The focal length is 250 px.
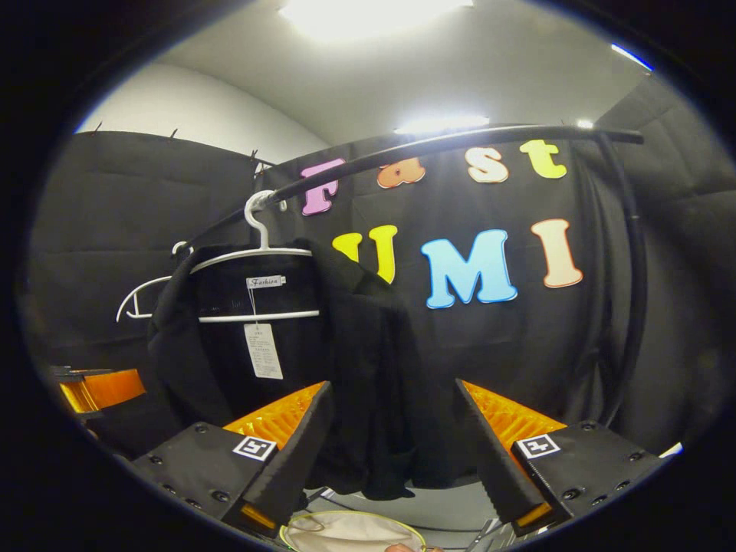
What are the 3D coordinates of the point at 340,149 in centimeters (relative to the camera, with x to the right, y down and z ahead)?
(-16.4, -77.4, 116.1)

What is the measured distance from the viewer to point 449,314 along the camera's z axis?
0.906 metres

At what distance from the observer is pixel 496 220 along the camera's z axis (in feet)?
2.819

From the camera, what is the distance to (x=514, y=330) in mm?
797

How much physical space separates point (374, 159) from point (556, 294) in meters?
0.907

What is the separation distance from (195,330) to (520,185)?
3.824 feet

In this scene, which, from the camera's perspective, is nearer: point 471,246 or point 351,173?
point 351,173

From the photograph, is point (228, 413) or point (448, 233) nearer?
point (228, 413)

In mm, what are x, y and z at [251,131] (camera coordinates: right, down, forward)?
(-1180, -1587, 1804)

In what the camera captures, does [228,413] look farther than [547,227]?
No

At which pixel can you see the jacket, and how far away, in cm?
(360, 360), 33.5 cm

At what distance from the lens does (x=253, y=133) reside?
5.977 ft

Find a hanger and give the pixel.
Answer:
(138, 298)

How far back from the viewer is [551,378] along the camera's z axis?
0.722 m

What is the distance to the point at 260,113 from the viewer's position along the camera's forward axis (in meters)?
1.834

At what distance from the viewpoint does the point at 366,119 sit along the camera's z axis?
7.354 ft

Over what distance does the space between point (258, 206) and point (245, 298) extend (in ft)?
0.483

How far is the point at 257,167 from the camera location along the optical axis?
1285 millimetres

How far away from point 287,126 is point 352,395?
2929 mm
